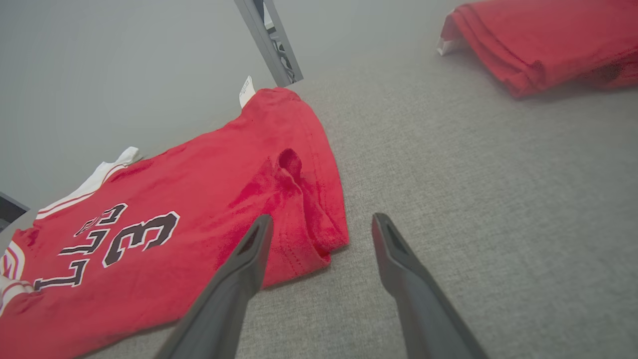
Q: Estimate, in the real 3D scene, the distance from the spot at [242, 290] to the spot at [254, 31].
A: The distance is about 637 mm.
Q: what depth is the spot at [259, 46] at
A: It's roughly 571 mm from the lens.
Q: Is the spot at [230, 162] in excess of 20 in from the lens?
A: no
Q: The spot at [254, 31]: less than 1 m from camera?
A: yes
